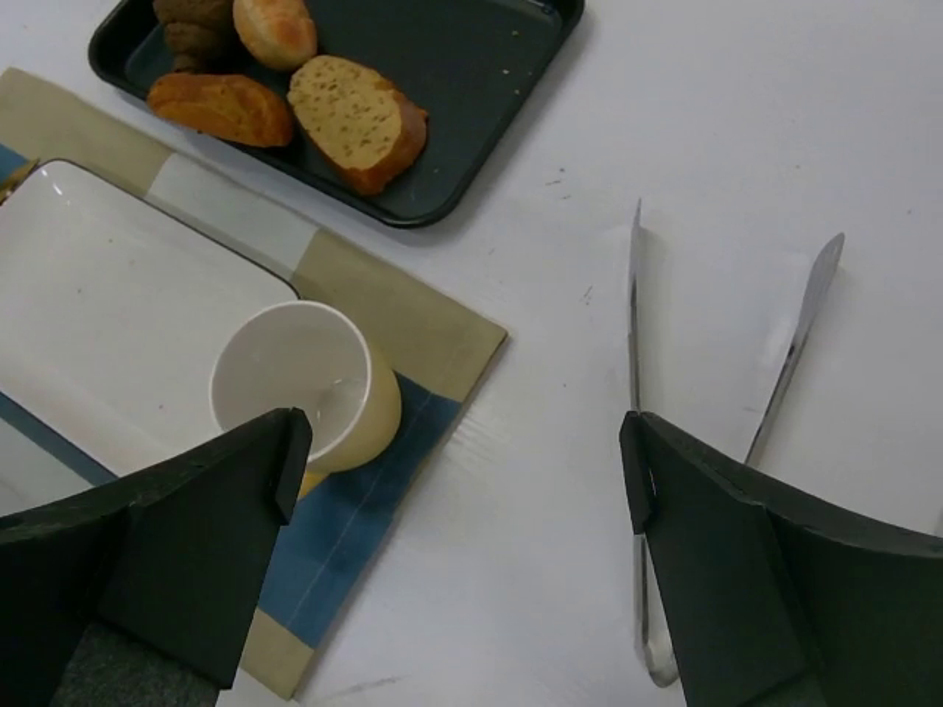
As the wrist camera sees it, which direction, right or left, brings the gripper toward contact with the bread slice at (364, 125)?
=> left
Should a hand pushing the bread slice at (364, 125) toward the gripper rest on its right side, camera's view?
=> no
